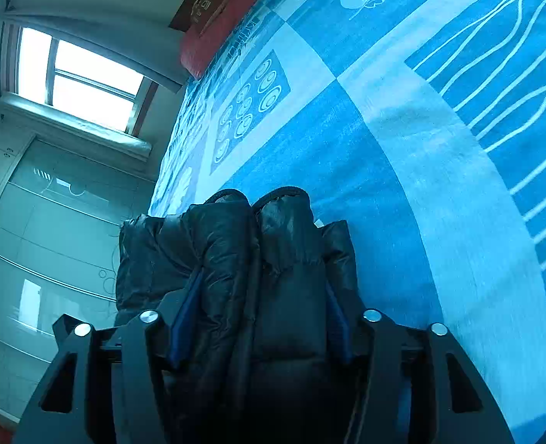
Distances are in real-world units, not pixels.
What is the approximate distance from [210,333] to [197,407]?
1.23 inches

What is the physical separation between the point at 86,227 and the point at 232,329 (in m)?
2.351

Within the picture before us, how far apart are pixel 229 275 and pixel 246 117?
0.753ft

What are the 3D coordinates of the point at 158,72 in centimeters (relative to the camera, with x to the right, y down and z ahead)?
(-80.3, -105.3, 129.0)

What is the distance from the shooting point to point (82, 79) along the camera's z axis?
1.329 meters

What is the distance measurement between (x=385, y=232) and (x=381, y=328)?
0.144ft

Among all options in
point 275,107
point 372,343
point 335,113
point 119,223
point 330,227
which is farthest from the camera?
point 119,223

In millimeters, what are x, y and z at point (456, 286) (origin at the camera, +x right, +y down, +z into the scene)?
(66, 24, 64)

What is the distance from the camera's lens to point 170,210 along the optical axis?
46.6 cm

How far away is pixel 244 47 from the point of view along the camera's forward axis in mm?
435

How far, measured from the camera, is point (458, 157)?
0.231ft

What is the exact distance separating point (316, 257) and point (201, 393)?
2.84 inches

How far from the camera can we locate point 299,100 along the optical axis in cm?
18.2

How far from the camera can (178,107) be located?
168.8 cm

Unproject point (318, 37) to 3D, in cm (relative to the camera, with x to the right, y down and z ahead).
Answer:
(4.9, -18.5, 18.4)

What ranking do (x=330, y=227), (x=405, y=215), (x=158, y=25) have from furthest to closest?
(x=158, y=25), (x=330, y=227), (x=405, y=215)

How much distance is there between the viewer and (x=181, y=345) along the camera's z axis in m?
0.070

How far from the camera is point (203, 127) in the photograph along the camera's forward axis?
46.6 centimetres

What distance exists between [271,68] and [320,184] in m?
0.212

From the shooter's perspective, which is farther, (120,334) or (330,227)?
(330,227)

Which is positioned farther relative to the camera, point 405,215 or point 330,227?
point 330,227

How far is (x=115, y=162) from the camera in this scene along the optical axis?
2.017m

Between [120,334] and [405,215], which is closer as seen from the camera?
[120,334]
